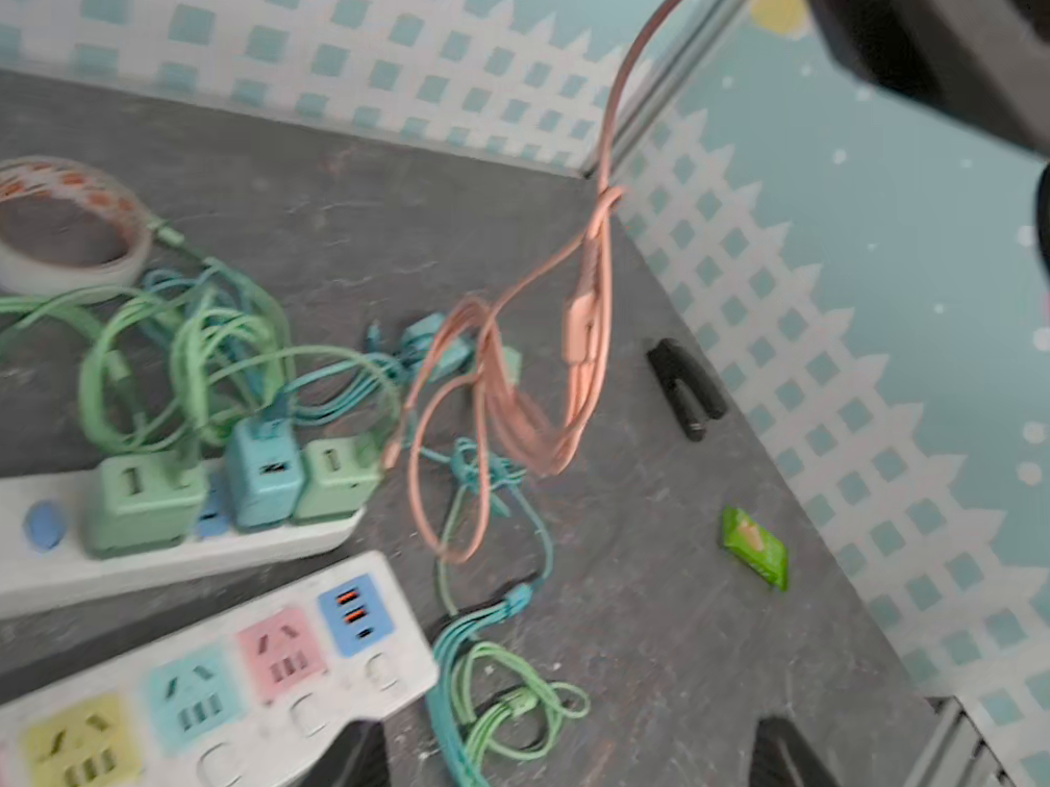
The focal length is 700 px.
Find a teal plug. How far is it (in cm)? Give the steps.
Pixel: (267, 475)
Edges: (248, 418), (277, 521)
Apparent size = √((277 - 248)² + (521 - 418)²) = 107 px
True size ≈ 5.0 cm
Depth = focal length × true size / apparent size = 700 × 5.0 / 107 = 32.7 cm
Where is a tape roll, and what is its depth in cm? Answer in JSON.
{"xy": [53, 226], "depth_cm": 42.4}
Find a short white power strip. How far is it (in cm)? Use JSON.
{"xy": [5, 538], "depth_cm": 29.6}
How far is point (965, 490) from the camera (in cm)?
70.8
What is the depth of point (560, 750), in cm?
42.6
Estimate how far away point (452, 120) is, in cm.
78.6
